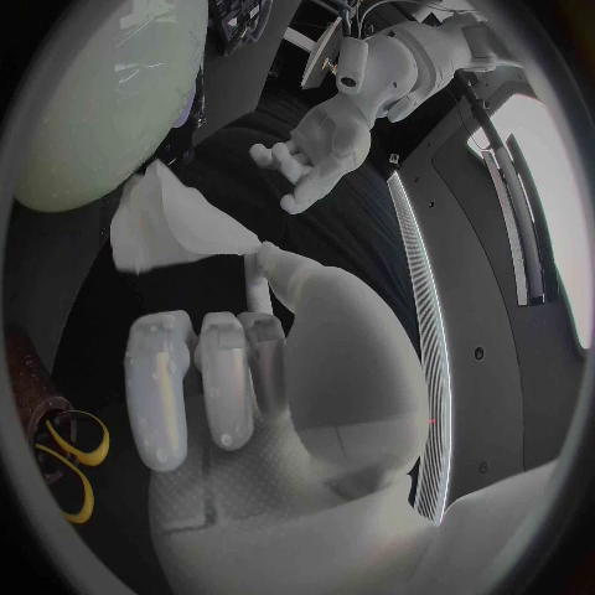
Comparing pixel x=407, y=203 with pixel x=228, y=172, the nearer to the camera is pixel x=228, y=172.
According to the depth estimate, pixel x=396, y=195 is 194.2 cm from the camera.
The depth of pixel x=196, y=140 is 28.8 cm.
